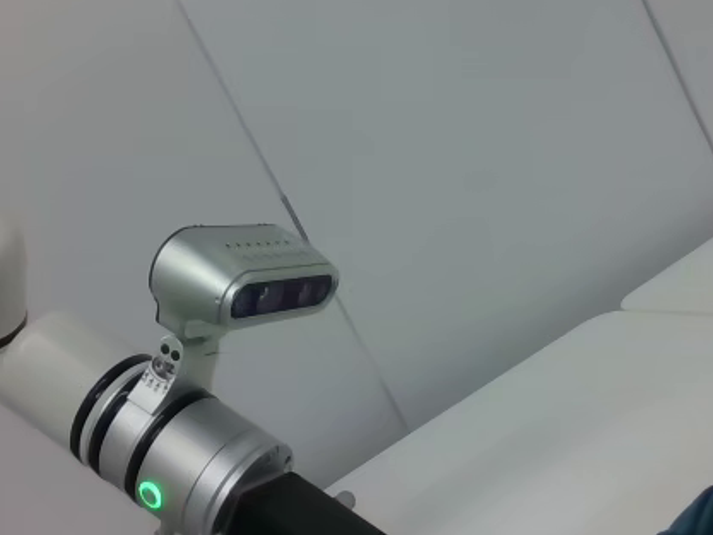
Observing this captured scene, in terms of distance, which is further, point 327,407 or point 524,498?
point 327,407

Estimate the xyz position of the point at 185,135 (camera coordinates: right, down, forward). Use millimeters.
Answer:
(-147, -113, 889)

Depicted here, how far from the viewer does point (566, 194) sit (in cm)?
98.5

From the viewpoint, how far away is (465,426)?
85.4cm

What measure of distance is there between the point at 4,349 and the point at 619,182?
0.630 meters

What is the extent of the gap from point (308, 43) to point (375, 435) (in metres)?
0.360

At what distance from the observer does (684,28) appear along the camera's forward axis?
99.3 cm

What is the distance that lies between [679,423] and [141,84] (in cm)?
50.9

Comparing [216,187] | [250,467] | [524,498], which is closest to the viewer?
[250,467]

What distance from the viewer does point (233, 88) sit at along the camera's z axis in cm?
89.7

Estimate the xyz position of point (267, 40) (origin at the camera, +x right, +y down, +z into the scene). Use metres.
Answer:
(-0.077, -0.198, 0.900)

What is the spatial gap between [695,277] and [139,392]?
550mm

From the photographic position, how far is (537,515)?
64.0 cm

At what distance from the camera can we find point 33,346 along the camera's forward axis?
0.554 metres

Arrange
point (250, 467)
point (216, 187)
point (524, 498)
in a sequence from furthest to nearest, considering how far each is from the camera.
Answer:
point (216, 187) > point (524, 498) > point (250, 467)

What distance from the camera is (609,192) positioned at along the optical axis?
39.17 inches

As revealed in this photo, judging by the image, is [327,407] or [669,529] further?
[327,407]

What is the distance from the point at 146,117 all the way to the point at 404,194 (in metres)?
0.240

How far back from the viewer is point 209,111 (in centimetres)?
89.2

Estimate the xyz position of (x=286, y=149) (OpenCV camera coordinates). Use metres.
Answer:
(-0.062, -0.105, 0.916)

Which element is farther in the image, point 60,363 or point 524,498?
point 524,498

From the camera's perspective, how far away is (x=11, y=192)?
2.804 ft

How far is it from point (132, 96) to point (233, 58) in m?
0.092
